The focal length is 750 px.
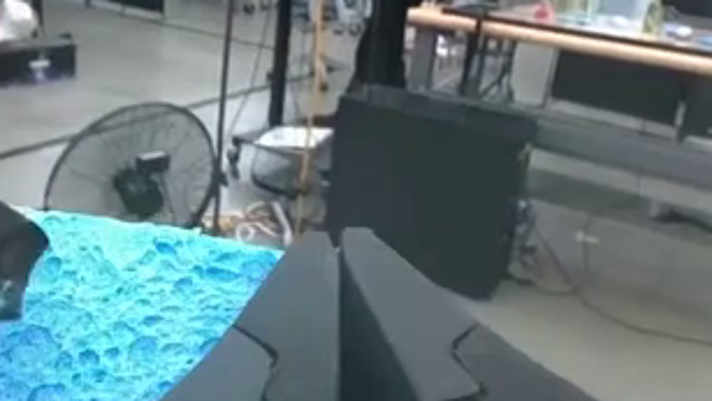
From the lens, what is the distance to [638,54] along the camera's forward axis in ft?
7.20

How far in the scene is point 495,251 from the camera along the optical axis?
238.9 cm

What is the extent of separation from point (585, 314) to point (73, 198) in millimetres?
1614

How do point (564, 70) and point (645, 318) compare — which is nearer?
point (645, 318)

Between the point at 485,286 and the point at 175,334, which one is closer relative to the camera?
the point at 175,334

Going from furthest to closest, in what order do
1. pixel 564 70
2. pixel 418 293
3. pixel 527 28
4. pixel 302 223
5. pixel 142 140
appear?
pixel 564 70 > pixel 302 223 > pixel 527 28 > pixel 142 140 > pixel 418 293

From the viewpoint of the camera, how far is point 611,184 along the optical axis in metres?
2.95

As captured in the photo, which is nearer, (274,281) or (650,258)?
(274,281)

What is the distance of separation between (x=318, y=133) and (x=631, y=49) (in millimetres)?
1291

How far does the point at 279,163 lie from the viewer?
9.959ft

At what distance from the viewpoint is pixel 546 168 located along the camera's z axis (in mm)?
3016

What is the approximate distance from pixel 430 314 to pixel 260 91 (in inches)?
159.68

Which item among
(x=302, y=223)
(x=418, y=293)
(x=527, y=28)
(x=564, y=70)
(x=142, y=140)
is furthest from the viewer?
(x=564, y=70)

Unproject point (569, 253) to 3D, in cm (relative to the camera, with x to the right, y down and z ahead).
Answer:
(75.9, 18.5, 286.6)

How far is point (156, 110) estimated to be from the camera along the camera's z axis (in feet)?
6.60

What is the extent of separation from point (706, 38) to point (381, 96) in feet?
3.28

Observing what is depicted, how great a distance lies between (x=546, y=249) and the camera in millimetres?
2852

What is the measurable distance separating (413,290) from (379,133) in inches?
91.05

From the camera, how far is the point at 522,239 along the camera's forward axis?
107.91 inches

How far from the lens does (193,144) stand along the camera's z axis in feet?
6.93

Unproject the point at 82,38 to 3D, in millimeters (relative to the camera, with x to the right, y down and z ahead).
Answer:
(-1930, -1140, 5032)

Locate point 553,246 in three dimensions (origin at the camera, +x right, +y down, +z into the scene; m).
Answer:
(0.705, 0.161, 2.878)

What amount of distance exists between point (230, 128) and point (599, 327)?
1921 mm
